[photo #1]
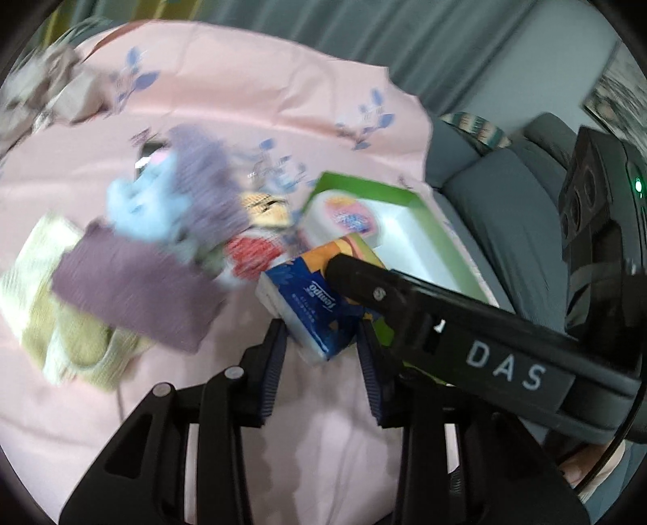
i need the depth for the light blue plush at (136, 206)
About 0.157 meters
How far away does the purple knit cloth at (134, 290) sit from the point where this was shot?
About 0.129 meters
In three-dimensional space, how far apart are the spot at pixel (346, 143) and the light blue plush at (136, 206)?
About 0.538 meters
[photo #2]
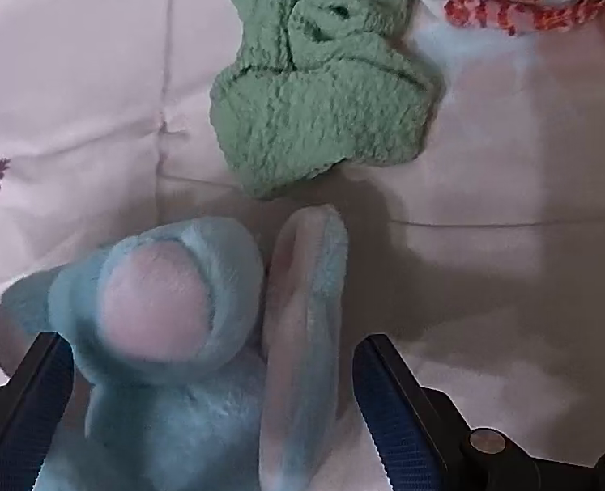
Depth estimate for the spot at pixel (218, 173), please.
About 0.181 meters
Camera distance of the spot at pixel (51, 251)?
About 0.213 meters
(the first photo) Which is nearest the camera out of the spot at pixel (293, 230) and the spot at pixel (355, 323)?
The spot at pixel (355, 323)
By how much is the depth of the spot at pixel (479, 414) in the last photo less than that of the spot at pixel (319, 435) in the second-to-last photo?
0.042 meters
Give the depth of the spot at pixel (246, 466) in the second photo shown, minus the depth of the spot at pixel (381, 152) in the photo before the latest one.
-0.521 meters
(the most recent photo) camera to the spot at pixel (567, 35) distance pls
About 0.134 meters
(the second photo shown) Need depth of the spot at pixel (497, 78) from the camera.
About 0.143 meters
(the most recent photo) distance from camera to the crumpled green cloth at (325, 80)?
About 0.137 meters
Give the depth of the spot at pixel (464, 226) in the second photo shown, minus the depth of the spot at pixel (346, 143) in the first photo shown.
-0.436 meters
